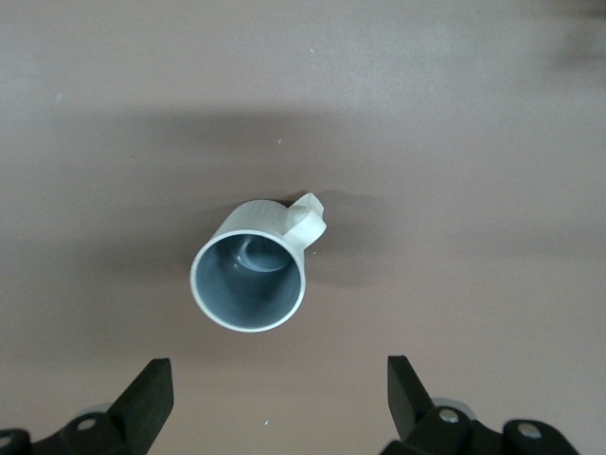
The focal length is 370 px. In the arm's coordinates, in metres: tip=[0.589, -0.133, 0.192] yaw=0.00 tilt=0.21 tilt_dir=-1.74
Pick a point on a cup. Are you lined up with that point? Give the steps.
Cup: pixel (247, 277)
Spot straight below the gripper: (293, 267)
Gap right in the image ≈ -0.049 m
Gap up in the image ≈ -0.047 m
Image right, in the arm's axes = (cos(yaw), sin(yaw)) = (cos(0.00), sin(0.00)) = (1.000, 0.000)
Image up, in the arm's axes = (-sin(yaw), cos(yaw)) = (0.000, 1.000)
Move = gap right × image right + gap up × image up = -0.049 × (1.000, 0.000) + (-0.047) × (0.000, 1.000) = (-0.049, -0.047) m
New position = tip + move = (0.589, -0.133) + (-0.049, -0.047) = (0.540, -0.180) m
Length of the move = √((-0.049)² + (-0.047)²) = 0.068 m
Lined up (within 0.02 m)? 0.068 ≥ 0.02, so no
